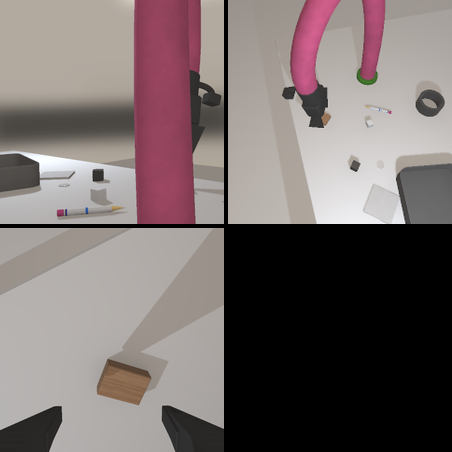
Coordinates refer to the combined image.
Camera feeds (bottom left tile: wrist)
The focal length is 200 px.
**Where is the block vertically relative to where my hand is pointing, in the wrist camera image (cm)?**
Up 1.4 centimeters.

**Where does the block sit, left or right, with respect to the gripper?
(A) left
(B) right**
B

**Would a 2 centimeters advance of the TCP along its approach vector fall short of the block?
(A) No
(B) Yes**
B

